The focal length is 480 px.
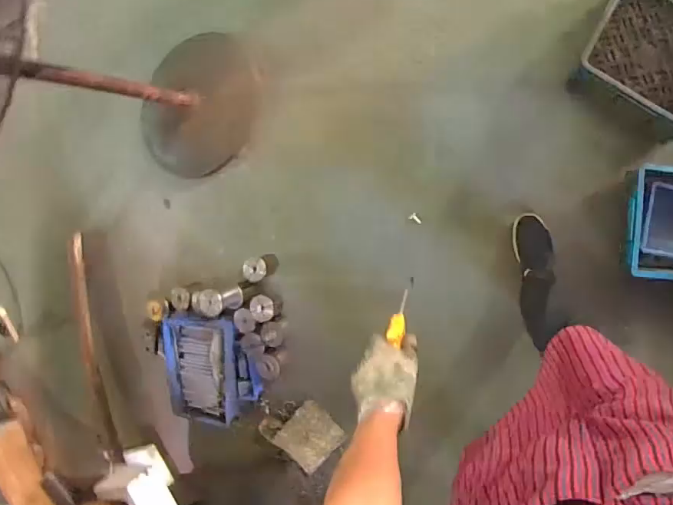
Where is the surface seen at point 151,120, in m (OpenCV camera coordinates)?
(-0.607, -0.402, 1.387)

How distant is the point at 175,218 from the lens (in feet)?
4.663

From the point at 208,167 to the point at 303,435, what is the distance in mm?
808

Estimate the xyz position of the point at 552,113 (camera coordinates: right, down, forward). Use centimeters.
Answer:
(52.5, -35.9, 107.4)

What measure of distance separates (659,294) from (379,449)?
2.911ft

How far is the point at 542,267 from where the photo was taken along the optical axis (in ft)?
3.461

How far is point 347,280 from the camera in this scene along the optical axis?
4.075ft

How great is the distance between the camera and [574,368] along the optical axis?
615 mm

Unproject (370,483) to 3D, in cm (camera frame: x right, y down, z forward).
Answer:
(2.0, 20.8, 39.8)

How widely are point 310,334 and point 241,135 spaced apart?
0.569 meters

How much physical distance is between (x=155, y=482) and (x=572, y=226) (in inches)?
41.40

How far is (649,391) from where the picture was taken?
46.8 centimetres

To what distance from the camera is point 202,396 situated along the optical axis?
129.9cm

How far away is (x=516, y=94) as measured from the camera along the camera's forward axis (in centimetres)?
108.9

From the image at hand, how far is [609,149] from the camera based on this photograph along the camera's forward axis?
1.039m

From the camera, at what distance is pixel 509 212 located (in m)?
1.099
